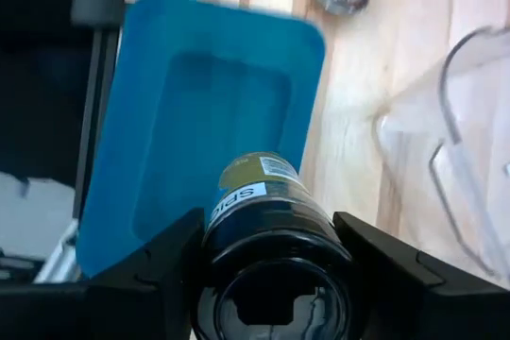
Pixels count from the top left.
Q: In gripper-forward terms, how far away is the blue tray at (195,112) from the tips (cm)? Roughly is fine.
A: 16 centimetres.
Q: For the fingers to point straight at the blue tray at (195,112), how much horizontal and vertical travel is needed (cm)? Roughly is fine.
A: Left by 5 centimetres and up by 1 centimetre.
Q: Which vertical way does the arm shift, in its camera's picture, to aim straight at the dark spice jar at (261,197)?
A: Up.
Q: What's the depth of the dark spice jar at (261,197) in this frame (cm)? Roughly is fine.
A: 9 centimetres.
